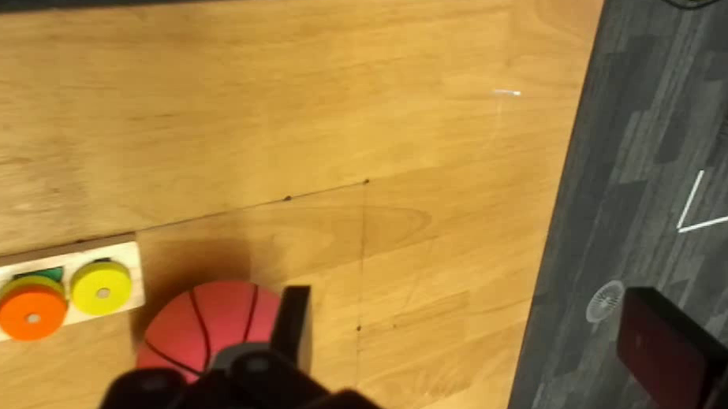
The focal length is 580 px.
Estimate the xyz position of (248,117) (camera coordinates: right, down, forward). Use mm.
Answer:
(-78, -59, 393)

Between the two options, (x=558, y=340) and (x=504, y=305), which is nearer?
(x=504, y=305)

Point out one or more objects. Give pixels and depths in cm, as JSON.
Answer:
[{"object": "ball", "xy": [209, 325], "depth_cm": 36.1}]

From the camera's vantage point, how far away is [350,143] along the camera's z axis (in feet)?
1.44

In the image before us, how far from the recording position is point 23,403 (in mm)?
397

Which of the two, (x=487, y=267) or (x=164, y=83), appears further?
(x=487, y=267)

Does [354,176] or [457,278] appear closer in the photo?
[354,176]

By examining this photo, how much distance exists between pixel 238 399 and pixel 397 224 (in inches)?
15.55

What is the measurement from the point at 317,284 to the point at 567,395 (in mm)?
2608

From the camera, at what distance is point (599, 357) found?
8.915ft

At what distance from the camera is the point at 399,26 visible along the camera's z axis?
1.373 feet

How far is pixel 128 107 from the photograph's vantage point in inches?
14.00

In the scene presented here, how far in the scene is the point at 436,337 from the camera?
0.60 m

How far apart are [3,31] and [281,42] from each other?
15.7 cm

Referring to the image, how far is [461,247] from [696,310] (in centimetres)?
301.7

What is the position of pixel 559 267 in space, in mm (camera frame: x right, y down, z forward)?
(748, 243, 2212)

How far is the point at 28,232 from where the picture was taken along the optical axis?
0.36 meters

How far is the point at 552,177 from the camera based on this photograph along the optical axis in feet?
1.89
